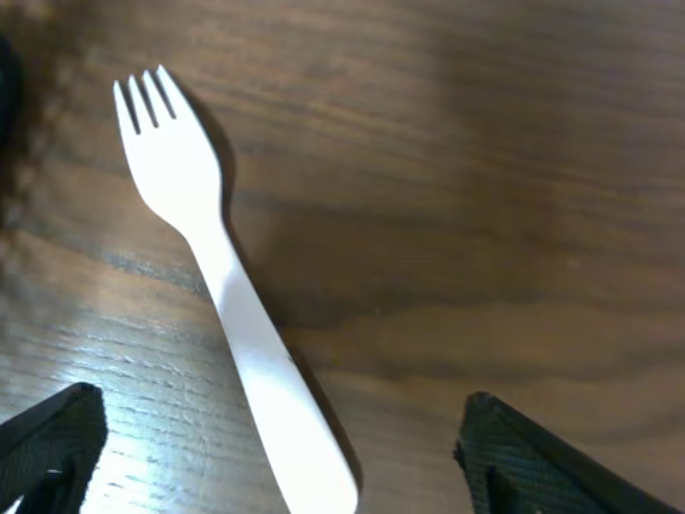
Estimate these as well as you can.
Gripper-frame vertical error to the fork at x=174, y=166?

3.5 centimetres up

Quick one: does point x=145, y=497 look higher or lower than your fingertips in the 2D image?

lower

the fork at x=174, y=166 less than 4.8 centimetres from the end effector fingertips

no

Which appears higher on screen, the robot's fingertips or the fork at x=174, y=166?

the fork at x=174, y=166

